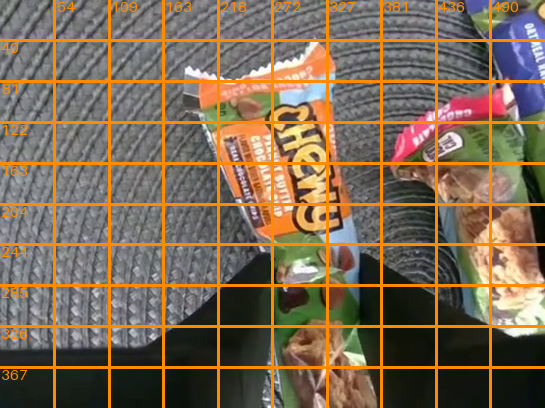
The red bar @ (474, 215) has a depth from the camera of 4.0 inches.
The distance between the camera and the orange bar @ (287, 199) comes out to 3.7 inches.
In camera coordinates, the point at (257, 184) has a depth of 3.7 inches.
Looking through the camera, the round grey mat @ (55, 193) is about 4.2 inches away.
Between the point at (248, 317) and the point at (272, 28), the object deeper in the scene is the point at (272, 28).
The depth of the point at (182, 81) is 4.4 inches.
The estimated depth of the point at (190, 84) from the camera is 4.2 inches.
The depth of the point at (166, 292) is 4.4 inches.
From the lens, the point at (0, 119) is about 4.1 inches away.
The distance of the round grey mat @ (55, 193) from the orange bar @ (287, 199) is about 2.7 inches.
